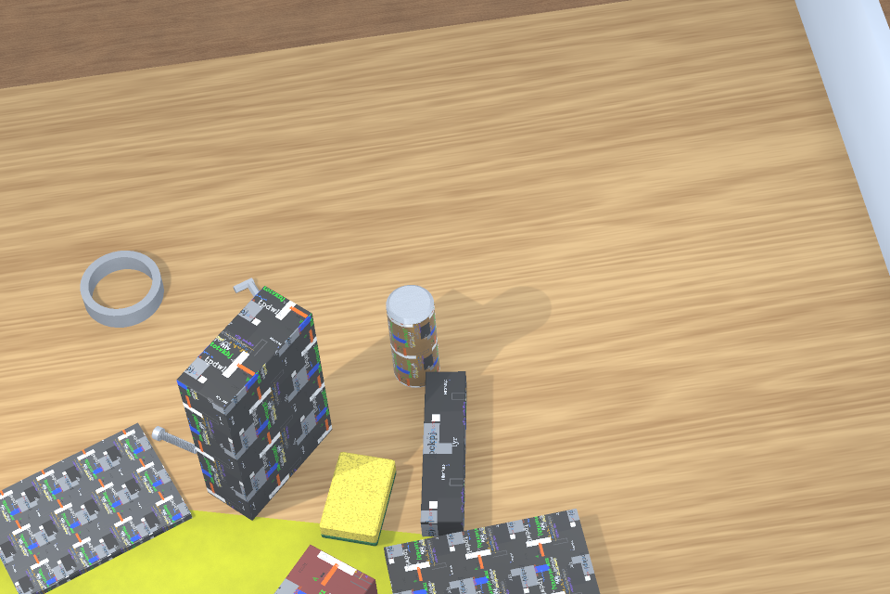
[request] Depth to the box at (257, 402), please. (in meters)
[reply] Roughly 2.09 m.
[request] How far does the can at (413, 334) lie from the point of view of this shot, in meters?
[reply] Roughly 2.23 m.
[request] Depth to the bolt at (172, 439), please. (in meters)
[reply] Roughly 2.28 m.
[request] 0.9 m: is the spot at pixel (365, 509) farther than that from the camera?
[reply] Yes.
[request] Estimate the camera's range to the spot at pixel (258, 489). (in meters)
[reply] Roughly 2.20 m.
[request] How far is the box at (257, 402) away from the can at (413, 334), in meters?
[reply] Roughly 0.22 m.
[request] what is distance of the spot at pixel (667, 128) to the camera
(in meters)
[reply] Roughly 2.53 m.
